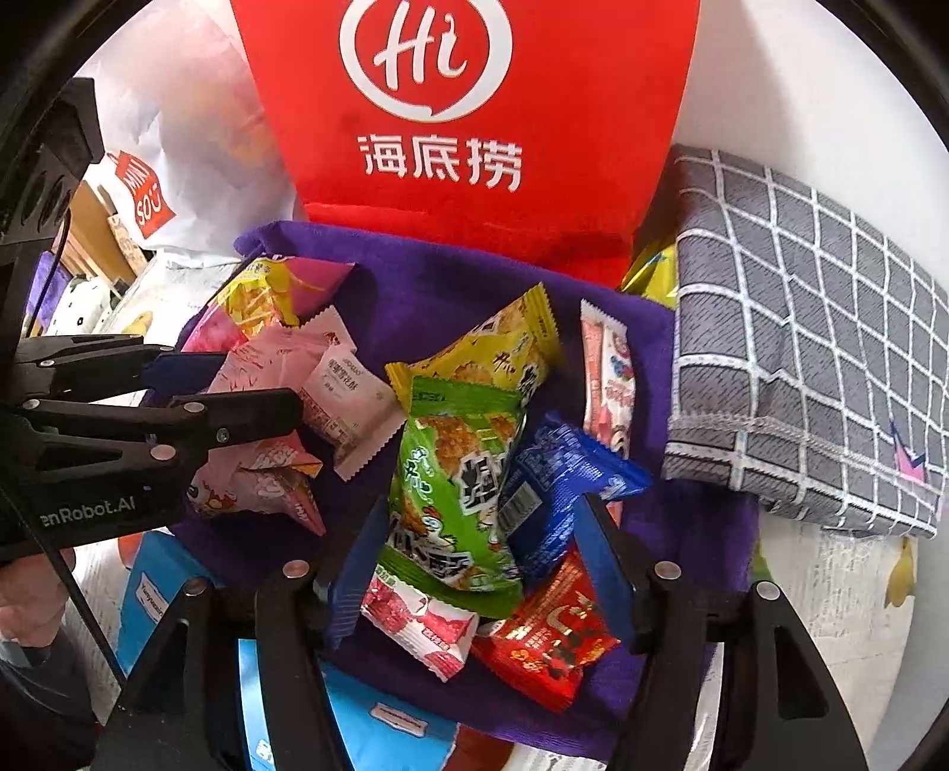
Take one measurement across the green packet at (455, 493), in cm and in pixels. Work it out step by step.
Real span ≈ 3.4 cm
Edge pixels: (390, 492), (499, 494)
Span in the image = √((499 − 390)² + (494 − 492)²) = 109 px
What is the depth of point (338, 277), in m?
0.204
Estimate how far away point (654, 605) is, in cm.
6.5
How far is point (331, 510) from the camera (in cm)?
16.2
